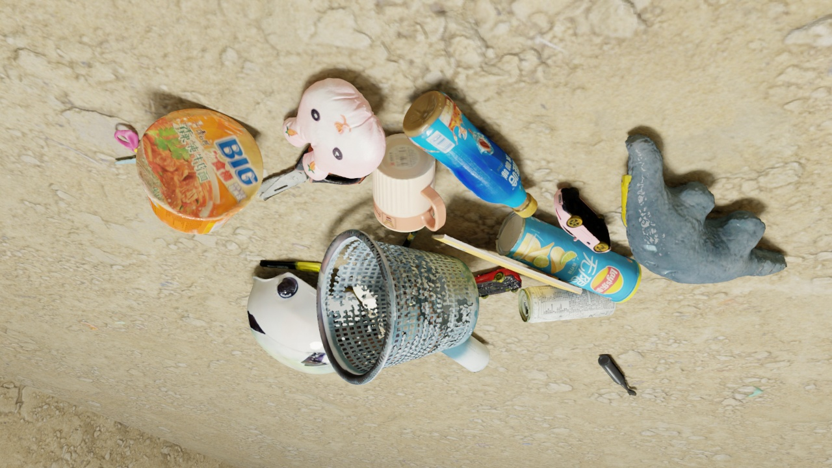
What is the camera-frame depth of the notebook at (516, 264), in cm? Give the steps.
Edges: (435, 235), (582, 291)
Physical size parallel to the image plane: about 23.2 cm
Size in the image = sqrt((582 - 435)^2 + (291 - 235)^2) = 157 px
Focal length: about 600 px
Distance from the camera = focal length * physical size / size in the image = 600 * 23.2 / 157 = 88.7 cm
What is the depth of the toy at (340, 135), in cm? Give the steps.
Edges: (282, 129), (383, 129)
Physical size parallel to the image plane: about 12.1 cm
Size in the image = 383 - 282 = 101 px
Distance from the camera = focal length * physical size / size in the image = 600 * 12.1 / 101 = 71.9 cm
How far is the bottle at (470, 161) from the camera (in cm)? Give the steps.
Edges: (413, 102), (530, 216)
Physical size parallel to the image plane: about 20.0 cm
Size in the image = sqrt((530 - 413)^2 + (216 - 102)^2) = 163 px
Distance from the camera = focal length * physical size / size in the image = 600 * 20.0 / 163 = 73.6 cm
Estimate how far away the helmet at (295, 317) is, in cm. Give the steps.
Edges: (286, 272), (308, 373)
Physical size parallel to the image plane: about 19.6 cm
Size in the image = sqrt((308 - 286)^2 + (373 - 272)^2) = 103 px
Distance from the camera = focal length * physical size / size in the image = 600 * 19.6 / 103 = 114.2 cm
